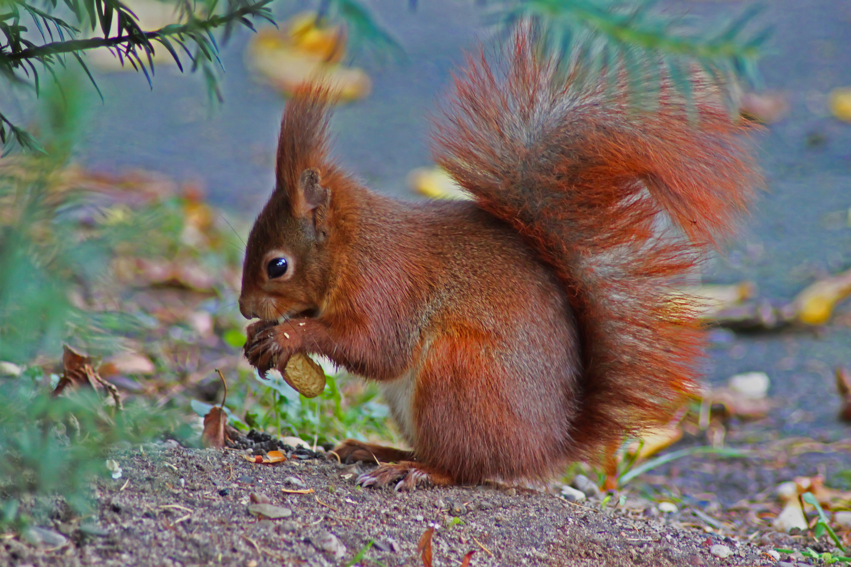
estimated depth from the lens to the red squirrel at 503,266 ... 25.0in.
